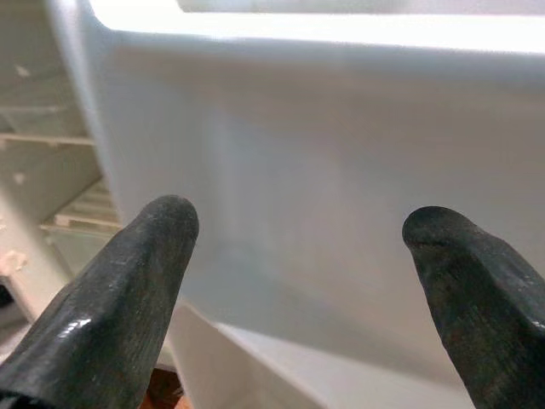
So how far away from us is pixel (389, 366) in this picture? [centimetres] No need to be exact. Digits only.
21

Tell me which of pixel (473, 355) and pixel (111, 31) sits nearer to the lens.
pixel (473, 355)

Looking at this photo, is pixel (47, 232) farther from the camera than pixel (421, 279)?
yes

